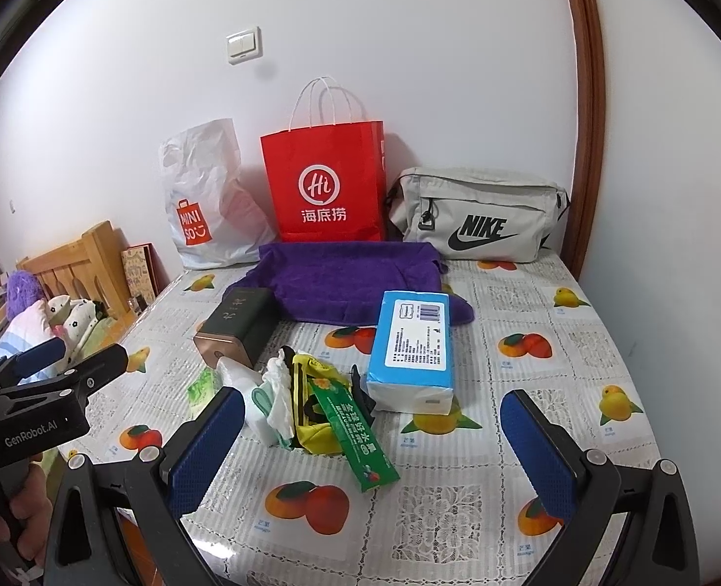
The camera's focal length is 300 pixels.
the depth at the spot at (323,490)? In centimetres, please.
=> 25.0
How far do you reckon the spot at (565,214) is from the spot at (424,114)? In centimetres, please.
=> 44.0
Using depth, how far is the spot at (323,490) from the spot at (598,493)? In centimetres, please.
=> 26.9
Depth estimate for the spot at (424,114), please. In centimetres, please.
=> 57.7
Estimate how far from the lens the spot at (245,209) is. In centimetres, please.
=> 60.2
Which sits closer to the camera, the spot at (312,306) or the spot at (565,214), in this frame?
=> spot at (312,306)
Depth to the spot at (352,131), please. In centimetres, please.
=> 51.0
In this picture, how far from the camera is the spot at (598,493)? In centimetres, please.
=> 4.4
